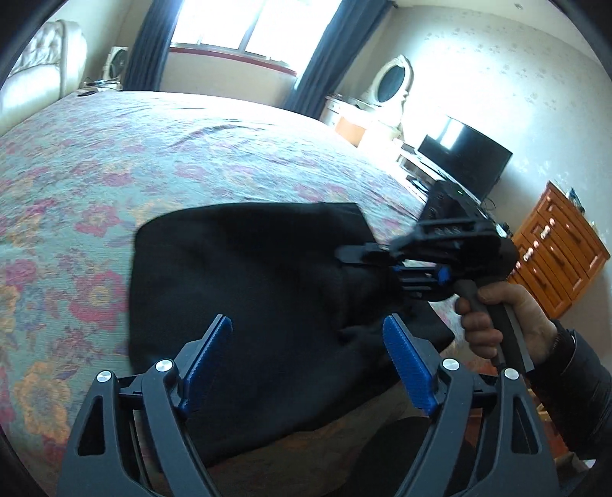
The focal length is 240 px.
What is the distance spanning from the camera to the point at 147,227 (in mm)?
225

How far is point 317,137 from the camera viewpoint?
1012mm

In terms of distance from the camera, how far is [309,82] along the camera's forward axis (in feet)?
7.781

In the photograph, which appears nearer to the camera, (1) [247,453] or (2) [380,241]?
(1) [247,453]

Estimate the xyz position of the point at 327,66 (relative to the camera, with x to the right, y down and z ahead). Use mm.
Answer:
(254, -2435, 2259)

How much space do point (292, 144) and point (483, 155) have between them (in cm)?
154.3

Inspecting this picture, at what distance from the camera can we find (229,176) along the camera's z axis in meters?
0.421

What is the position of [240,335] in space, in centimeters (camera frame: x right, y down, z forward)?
(-5.8, 6.8, 18.8)

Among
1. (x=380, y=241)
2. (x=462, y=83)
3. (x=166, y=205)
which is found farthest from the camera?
(x=462, y=83)

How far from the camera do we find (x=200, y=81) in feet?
6.649

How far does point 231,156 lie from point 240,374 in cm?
48.5

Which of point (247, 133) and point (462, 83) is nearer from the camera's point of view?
point (247, 133)

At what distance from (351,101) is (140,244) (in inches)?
123.65

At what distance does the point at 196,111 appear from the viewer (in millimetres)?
736

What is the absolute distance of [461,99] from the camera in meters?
1.489

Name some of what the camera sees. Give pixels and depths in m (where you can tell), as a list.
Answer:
- bed [160,152]: 0.402 m
- wooden dresser [558,249]
- oval mirror [389,80]
- black pants [244,290]: 0.217 m
- television [466,164]: 1.437 m
- window [249,23]

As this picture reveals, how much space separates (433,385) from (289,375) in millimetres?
144

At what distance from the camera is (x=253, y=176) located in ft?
1.504
